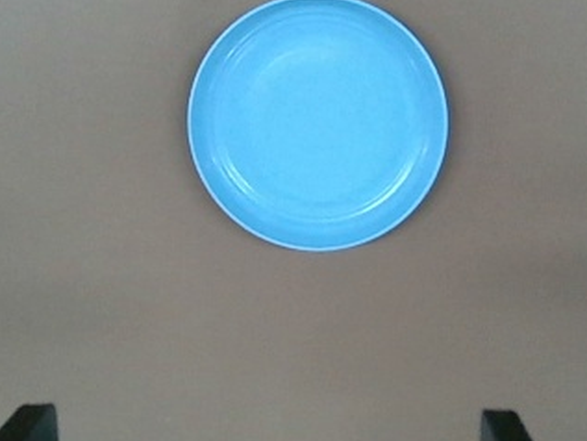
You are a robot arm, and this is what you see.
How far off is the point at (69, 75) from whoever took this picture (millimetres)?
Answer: Roughly 578 millimetres.
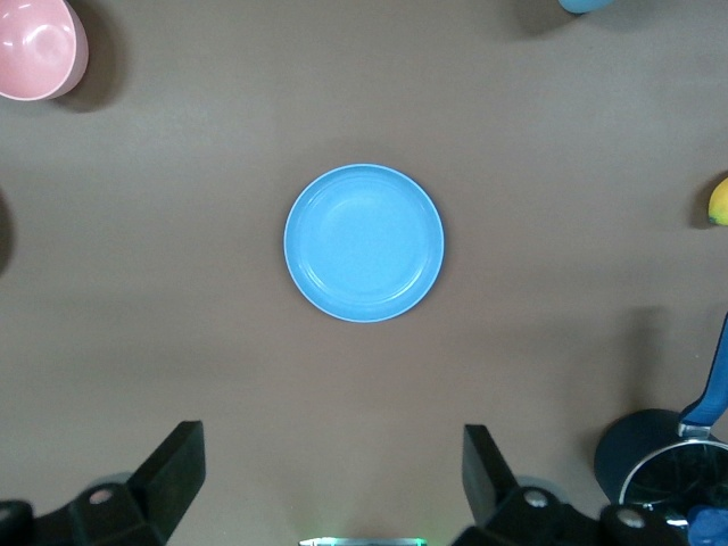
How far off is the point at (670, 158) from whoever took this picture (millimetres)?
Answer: Roughly 537 millimetres.
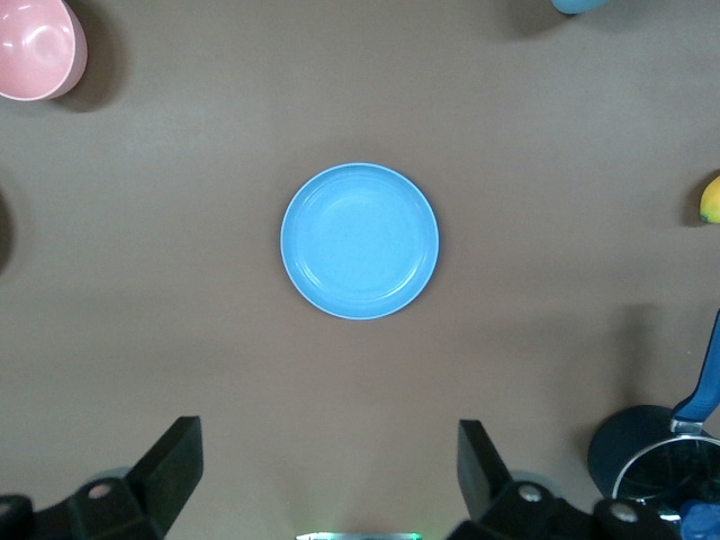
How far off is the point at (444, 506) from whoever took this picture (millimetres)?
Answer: Roughly 658 millimetres.
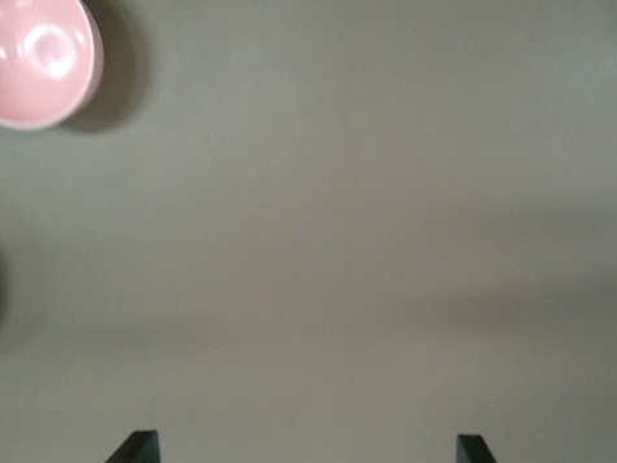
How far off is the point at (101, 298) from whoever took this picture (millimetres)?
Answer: Roughly 549 millimetres.
